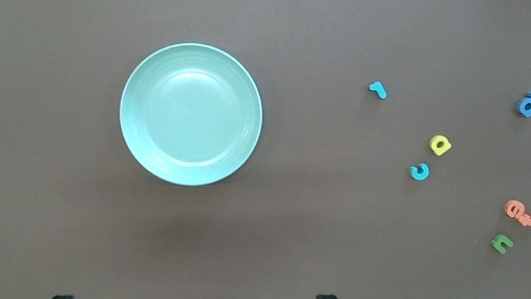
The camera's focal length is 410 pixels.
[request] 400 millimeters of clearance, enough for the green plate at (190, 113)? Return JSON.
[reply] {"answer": true}
